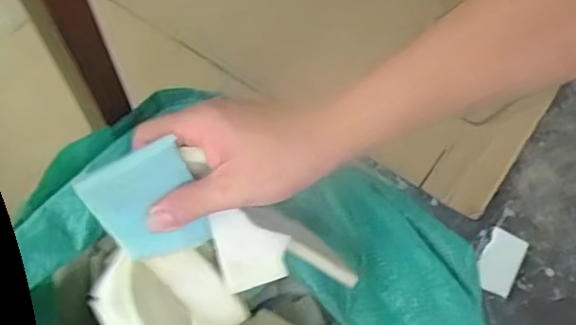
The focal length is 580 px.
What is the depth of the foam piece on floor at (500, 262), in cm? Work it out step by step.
Endpoints: (511, 233), (487, 291)
True span ≈ 10.5 cm
Span in the image = √((511 - 487)² + (291 - 233)²) = 63 px
Distance from the camera = focal length × true span / span in the image = 580 × 10.5 / 63 = 96.7 cm
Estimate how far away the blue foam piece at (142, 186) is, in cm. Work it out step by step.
Endpoints: (91, 214), (192, 177)
True span ≈ 7.3 cm
Span in the image = √((192 - 91)² + (214 - 177)²) = 108 px
Distance from the camera = focal length × true span / span in the image = 580 × 7.3 / 108 = 39.2 cm
